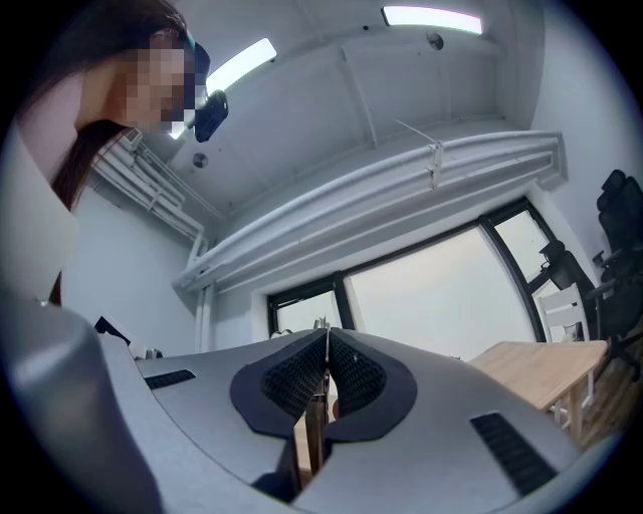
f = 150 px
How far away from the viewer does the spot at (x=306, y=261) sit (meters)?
1.43 m
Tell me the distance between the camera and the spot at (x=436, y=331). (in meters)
1.03 m
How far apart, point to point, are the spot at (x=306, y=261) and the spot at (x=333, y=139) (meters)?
1.59 m
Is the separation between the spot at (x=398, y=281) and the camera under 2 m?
yep
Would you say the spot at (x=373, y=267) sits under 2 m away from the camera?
yep
